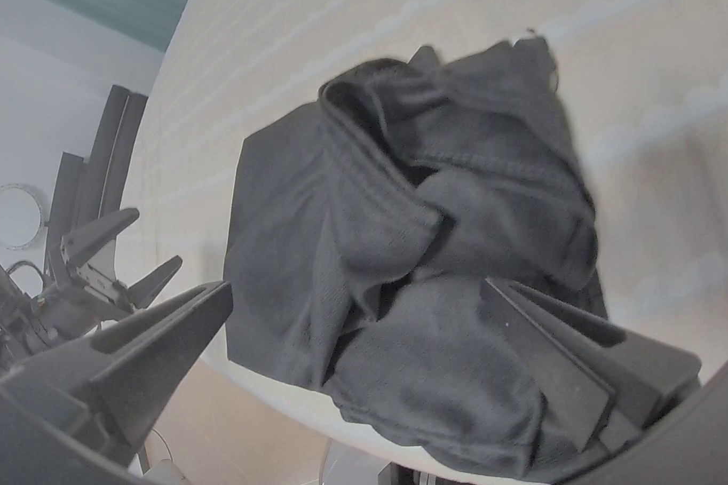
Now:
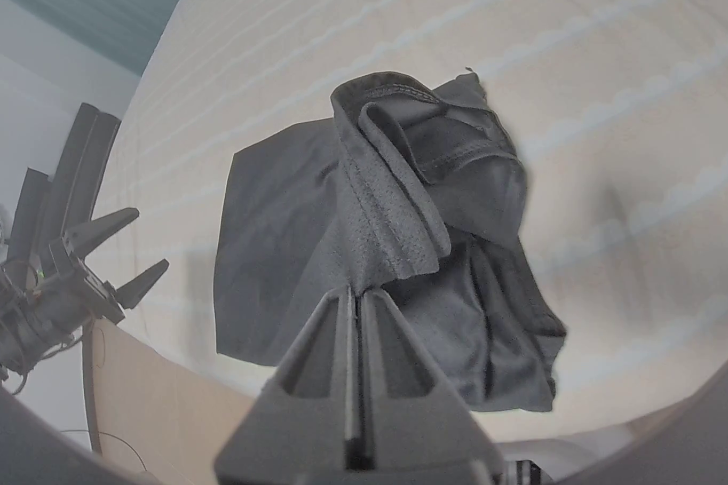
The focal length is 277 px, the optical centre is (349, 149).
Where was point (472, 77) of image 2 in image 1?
[537, 42]
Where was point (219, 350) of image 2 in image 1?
[229, 357]
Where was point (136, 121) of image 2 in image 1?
[158, 102]
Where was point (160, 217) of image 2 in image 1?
[178, 205]
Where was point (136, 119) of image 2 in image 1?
[159, 100]
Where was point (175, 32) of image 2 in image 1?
[195, 8]
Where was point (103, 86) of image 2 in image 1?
[132, 67]
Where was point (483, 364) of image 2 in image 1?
[531, 435]
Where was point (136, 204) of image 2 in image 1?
[156, 190]
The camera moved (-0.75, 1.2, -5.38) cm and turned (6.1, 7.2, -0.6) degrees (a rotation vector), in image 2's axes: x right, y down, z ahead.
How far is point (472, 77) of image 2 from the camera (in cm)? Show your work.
In image 1: (537, 42)
Lens distortion: too large to triangulate
Depth ≈ 20.9 cm
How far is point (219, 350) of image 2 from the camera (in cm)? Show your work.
In image 1: (229, 357)
Lens distortion: too large to triangulate
Depth ≈ 23.4 cm
